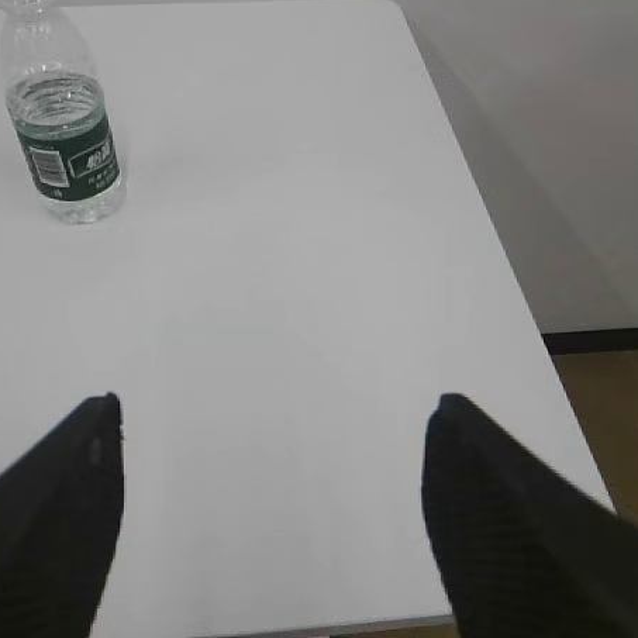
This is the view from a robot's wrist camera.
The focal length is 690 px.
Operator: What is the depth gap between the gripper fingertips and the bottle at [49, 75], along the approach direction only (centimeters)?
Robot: Roughly 33 centimeters
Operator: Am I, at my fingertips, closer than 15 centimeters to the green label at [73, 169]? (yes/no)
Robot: No
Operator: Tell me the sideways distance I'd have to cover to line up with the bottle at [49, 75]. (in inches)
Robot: Left 5 inches
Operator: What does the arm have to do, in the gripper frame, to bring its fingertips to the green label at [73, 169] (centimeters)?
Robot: Left 12 centimeters / down 5 centimeters / forward 35 centimeters
